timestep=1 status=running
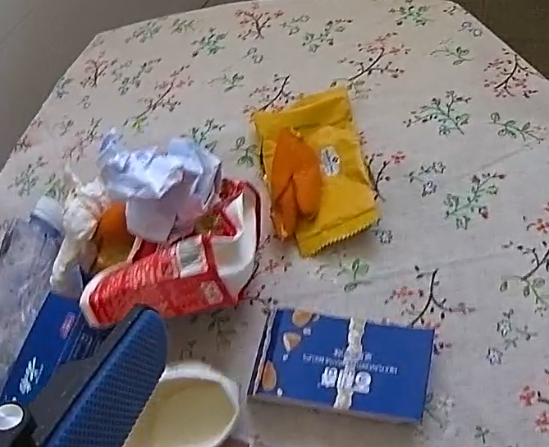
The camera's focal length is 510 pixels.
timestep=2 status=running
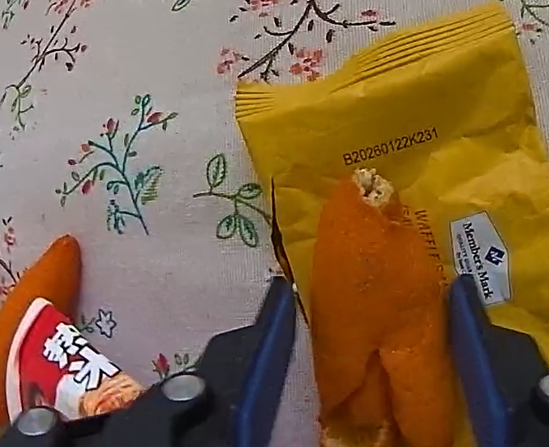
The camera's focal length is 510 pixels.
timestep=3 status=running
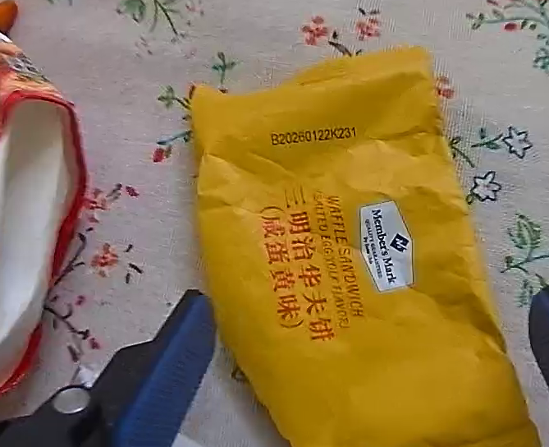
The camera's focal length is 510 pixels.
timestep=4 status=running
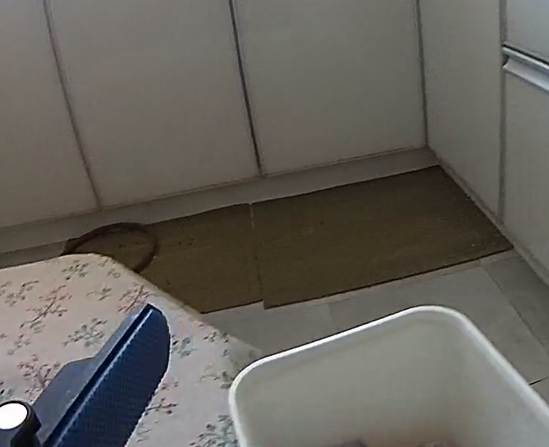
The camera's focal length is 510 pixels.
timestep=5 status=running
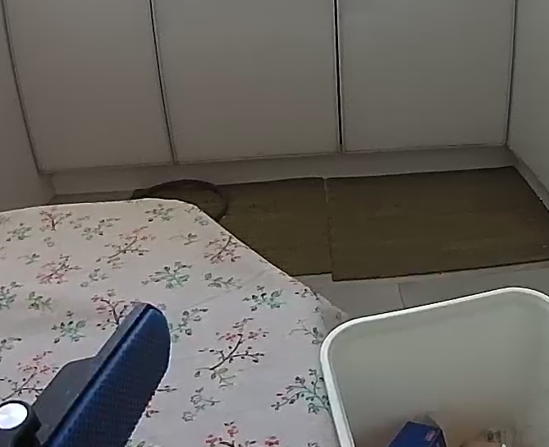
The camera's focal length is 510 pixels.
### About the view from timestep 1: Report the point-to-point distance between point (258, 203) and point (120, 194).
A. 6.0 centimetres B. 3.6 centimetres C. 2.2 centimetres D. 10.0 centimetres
D.

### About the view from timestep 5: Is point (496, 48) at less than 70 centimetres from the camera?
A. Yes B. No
B.

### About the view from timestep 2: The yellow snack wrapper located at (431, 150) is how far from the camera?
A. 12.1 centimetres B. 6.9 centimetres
A.

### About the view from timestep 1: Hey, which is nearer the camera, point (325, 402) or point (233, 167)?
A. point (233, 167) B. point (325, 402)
B.

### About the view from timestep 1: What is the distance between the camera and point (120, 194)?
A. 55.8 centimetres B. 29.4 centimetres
B.

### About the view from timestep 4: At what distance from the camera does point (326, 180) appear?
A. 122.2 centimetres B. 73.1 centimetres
A.

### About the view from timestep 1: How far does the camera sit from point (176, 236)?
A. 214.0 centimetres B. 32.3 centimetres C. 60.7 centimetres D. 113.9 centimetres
B.

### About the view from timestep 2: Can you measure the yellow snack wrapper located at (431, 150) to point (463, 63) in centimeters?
2.3 centimetres

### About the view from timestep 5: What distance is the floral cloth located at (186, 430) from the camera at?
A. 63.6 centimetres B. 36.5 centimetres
B.

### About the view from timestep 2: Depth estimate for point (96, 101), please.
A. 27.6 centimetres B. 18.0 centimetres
B.

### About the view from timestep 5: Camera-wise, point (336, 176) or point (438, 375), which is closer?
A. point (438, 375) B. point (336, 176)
A.

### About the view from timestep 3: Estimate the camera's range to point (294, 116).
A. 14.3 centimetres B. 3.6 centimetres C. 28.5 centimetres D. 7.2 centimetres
A.

